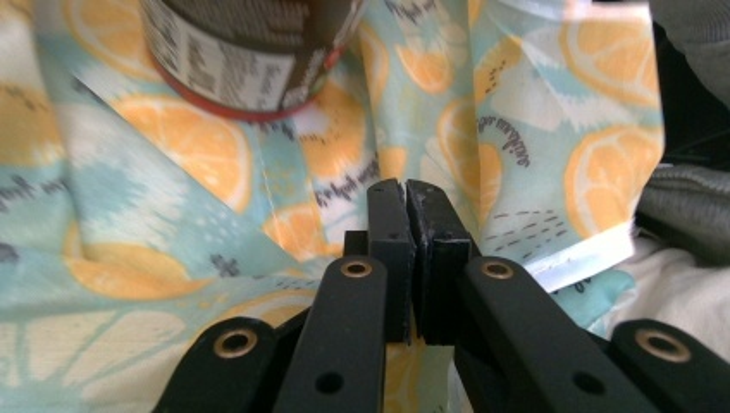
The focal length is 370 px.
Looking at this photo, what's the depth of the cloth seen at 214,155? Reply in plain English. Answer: 12.1 centimeters.
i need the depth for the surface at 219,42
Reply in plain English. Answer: 9.6 centimeters or so.
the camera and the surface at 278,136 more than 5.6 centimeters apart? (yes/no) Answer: yes
